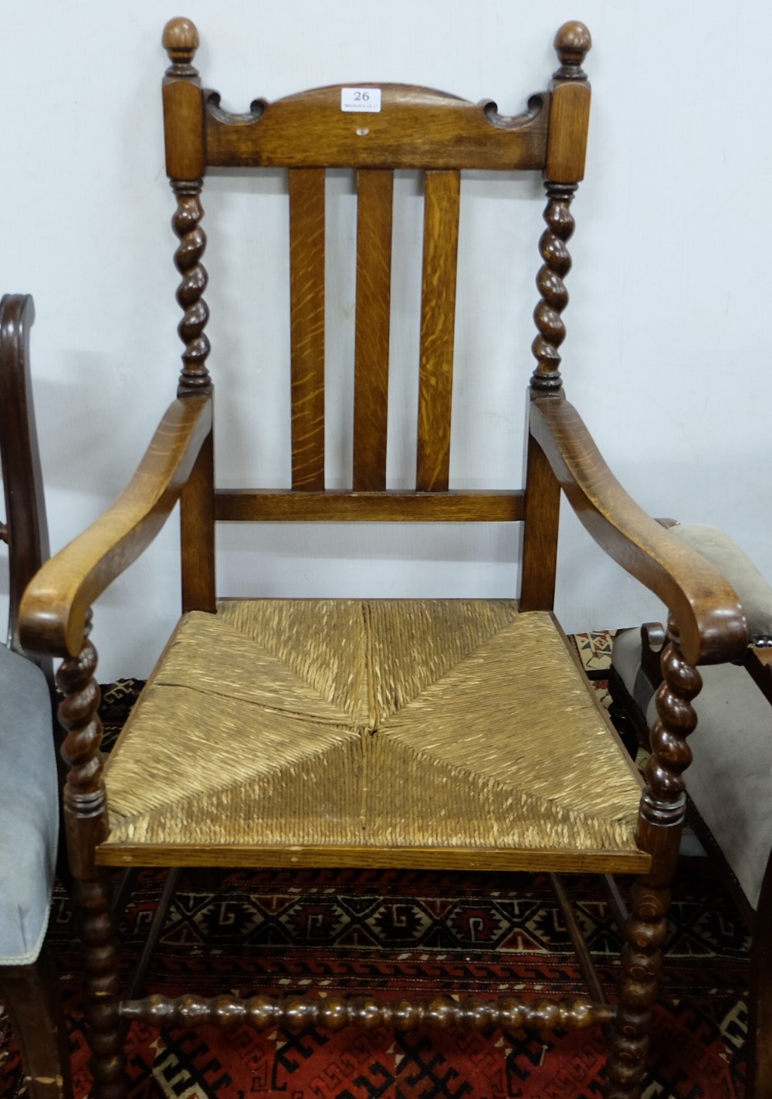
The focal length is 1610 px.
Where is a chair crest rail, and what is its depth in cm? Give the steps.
Pixel: (377, 132)
Edge pixels: (206, 132), (546, 132)
Size in the image = 546 - 206 = 340 px
Actual size ≈ 39.5 cm
Distance from the camera = focal length · actual size / size in the image = 1610 · 39.5 / 340 = 187.0 cm
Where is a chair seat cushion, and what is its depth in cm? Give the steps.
Pixel: (372, 741)
Edge pixels: (121, 736), (618, 745)
Size in the image = √((618 - 121)² + (745 - 736)²) = 497 px
Actual size ≈ 53.4 cm
Distance from the camera = focal length · actual size / size in the image = 1610 · 53.4 / 497 = 173.0 cm
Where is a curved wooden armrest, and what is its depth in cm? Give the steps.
Pixel: (640, 539)
Edge pixels: (533, 404), (739, 656)
Size in the image = √((739 - 533)² + (656 - 404)²) = 325 px
Actual size ≈ 32.6 cm
Distance from the camera = focal length · actual size / size in the image = 1610 · 32.6 / 325 = 161.5 cm
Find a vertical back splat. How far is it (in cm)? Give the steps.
Pixel: (307, 324)
Edge pixels: (305, 168), (309, 489)
Size in the image = √((309 - 305)² + (489 - 168)²) = 321 px
Actual size ≈ 38.6 cm
Distance from the camera = focal length · actual size / size in the image = 1610 · 38.6 / 321 = 193.6 cm
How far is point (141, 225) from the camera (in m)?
2.00
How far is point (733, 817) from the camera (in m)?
1.78
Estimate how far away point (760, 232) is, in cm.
205.5
